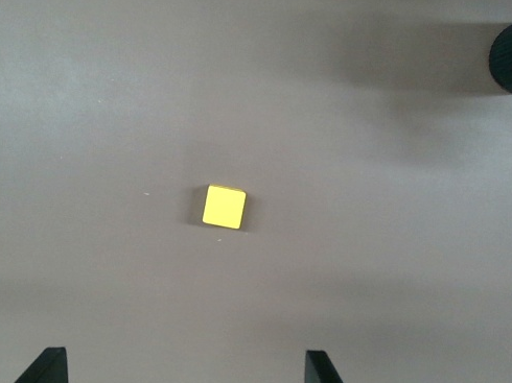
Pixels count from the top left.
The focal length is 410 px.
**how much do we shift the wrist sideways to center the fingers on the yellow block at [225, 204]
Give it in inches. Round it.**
1 in right

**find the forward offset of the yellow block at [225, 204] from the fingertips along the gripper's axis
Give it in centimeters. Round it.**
37 cm

